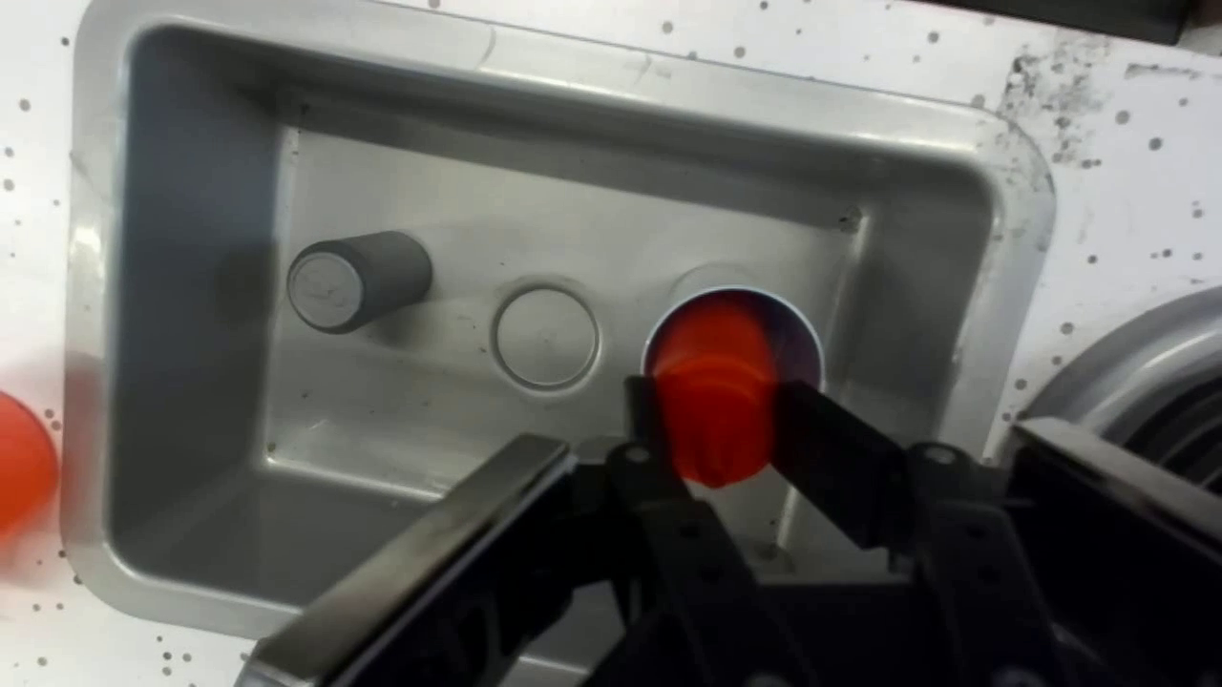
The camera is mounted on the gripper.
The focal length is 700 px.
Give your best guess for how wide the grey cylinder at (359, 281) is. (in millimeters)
That'd be about 25 millimeters.

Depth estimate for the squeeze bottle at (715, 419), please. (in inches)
I'd estimate 6.5 inches.

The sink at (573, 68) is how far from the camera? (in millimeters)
175 millimeters or so.

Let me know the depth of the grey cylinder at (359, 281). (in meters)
0.204 meters.

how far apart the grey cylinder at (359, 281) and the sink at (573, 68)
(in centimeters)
I get 8.6 centimeters.

